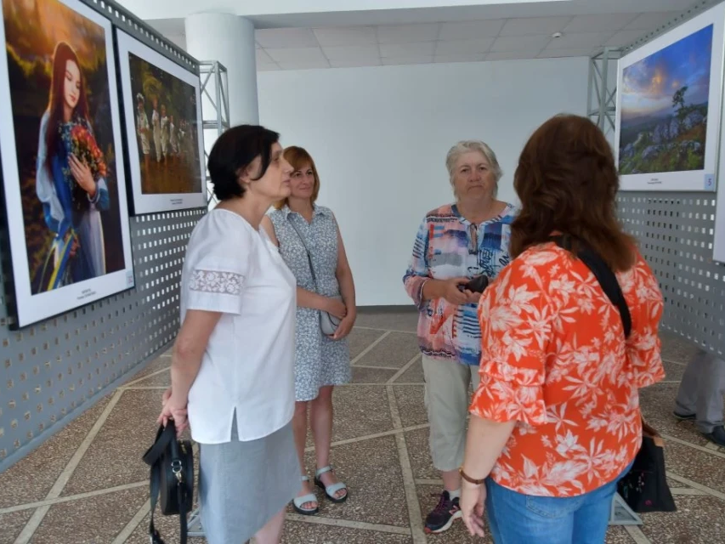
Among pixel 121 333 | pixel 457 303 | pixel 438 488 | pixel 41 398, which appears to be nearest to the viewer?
pixel 41 398

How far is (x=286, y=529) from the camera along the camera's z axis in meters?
2.46

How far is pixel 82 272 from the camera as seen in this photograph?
1.45 m

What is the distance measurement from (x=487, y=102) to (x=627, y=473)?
6349mm

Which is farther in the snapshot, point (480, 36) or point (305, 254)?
point (480, 36)

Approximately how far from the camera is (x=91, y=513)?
266 cm

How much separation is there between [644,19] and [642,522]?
5.15 meters

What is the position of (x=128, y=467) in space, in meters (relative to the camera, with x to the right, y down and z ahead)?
(-1.37, 1.15, 3.14)

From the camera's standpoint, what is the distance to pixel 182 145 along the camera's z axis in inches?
84.5

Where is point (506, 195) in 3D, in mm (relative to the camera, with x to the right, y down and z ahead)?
(1979, -1042, 7255)

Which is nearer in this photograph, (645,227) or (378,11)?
(645,227)

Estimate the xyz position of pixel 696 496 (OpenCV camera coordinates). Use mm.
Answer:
(1674, 1127, 2643)

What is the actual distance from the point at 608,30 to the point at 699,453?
4.65 m

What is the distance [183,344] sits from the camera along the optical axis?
54.7 inches

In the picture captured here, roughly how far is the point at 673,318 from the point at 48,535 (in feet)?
9.43

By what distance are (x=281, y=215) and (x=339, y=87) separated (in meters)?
5.14

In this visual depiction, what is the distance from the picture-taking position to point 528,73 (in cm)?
696

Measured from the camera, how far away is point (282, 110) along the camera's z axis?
23.4ft

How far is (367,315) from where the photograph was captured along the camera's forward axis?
7.30m

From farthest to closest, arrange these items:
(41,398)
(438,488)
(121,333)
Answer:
(438,488) → (121,333) → (41,398)

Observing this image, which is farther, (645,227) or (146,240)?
(645,227)

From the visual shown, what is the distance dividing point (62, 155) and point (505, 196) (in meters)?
6.54

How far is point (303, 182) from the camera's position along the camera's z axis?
2.46m
